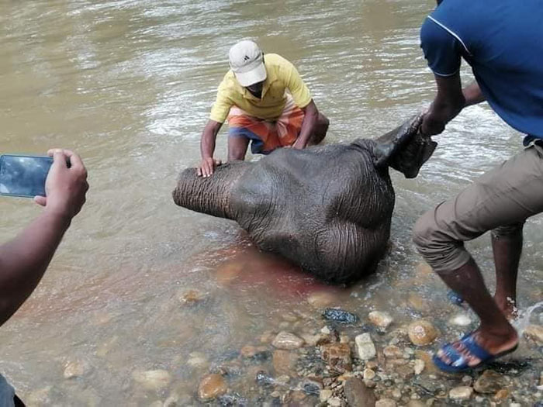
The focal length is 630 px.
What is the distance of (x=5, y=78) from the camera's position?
836 cm

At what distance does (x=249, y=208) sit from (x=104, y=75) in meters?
4.93

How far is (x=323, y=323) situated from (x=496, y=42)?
5.80ft

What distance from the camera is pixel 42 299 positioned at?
3863 mm

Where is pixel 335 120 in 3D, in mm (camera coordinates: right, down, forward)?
(620, -804, 6055)

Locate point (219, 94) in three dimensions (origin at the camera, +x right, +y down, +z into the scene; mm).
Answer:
(-401, -832, 4793)

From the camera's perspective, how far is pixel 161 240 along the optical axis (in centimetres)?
441

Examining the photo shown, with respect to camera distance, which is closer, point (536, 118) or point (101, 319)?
point (536, 118)

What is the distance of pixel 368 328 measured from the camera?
321cm

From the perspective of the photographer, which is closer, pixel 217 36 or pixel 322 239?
pixel 322 239

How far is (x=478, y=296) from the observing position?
2582 mm

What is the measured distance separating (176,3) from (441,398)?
34.9 ft

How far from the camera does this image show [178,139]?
6020 millimetres

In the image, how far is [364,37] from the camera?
834 centimetres

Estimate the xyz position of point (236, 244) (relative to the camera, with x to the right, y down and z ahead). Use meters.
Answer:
(-0.24, 0.28, 4.28)

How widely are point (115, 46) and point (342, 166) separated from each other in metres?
6.69

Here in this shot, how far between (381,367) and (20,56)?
327 inches

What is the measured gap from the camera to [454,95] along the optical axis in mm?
2398

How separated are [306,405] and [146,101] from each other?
200 inches

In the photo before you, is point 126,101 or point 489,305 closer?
point 489,305

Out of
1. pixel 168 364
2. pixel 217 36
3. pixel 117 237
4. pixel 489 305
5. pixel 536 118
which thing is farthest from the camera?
pixel 217 36

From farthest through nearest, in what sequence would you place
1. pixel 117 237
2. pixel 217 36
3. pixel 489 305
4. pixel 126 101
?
pixel 217 36
pixel 126 101
pixel 117 237
pixel 489 305

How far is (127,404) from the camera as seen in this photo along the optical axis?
2.92 m
